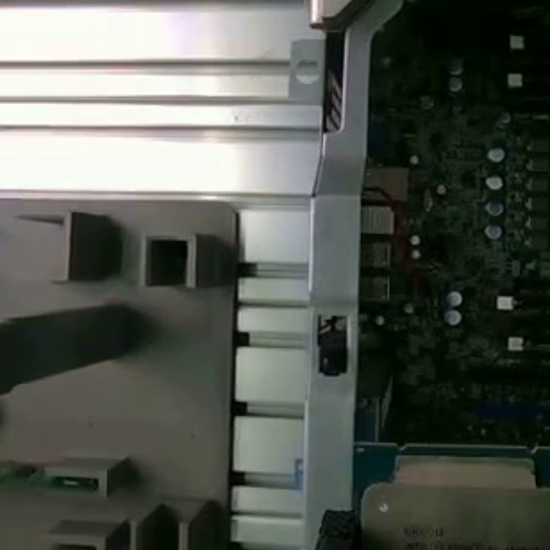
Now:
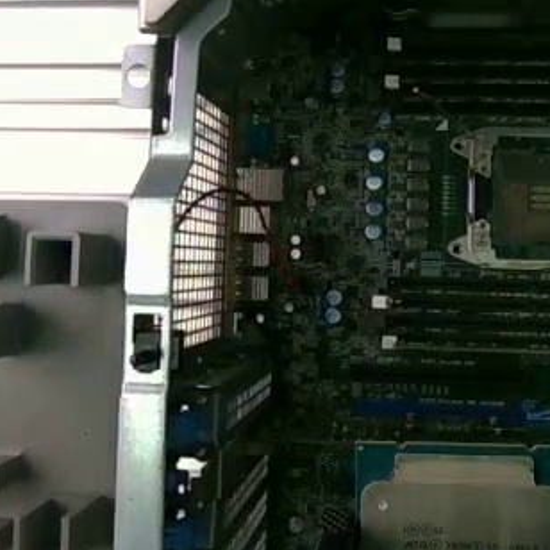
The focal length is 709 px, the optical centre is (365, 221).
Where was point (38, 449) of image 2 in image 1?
[143, 452]
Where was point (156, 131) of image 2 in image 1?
[325, 128]
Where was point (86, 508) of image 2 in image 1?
[199, 512]
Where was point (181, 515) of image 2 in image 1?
hidden
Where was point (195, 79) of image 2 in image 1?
[368, 75]
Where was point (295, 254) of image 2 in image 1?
[415, 255]
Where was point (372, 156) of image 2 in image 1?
[492, 155]
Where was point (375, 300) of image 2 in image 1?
[501, 302]
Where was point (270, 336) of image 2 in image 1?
[386, 338]
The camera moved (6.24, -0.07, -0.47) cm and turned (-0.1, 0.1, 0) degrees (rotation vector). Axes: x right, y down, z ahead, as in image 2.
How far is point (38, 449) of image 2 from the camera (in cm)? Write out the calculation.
In image 1: (143, 452)
Lens distortion: small
Corrected for the turn = (143, 452) rotated by (0.1, -0.1, 0) degrees = (142, 451)
Parallax in x = 142 − 38 = 104 px
Pixels from centre = 142 − 365 = -223 px
Depth = (focal length × move right − pixels from centre × move ahead) ÷ parallax = (709 × 6.24 − (-223) × (-0.47)) ÷ 104 = (4424.16 − 104.81) ÷ 104 = 4319.35 ÷ 104 = 41.5 cm
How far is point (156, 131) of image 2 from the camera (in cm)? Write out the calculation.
In image 1: (325, 128)
Lens distortion: small
Corrected for the turn = (325, 128) rotated by (0.1, -0.1, 0) degrees = (324, 127)
Parallax in x = 324 − 156 = 168 px
Pixels from centre = 324 − 365 = -41 px
Depth = (focal length × move right − pixels from centre × move ahead) ÷ parallax = (709 × 6.24 − (-41) × (-0.47)) ÷ 168 = (4424.16 − 19.27) ÷ 168 = 4404.89 ÷ 168 = 26.2 cm
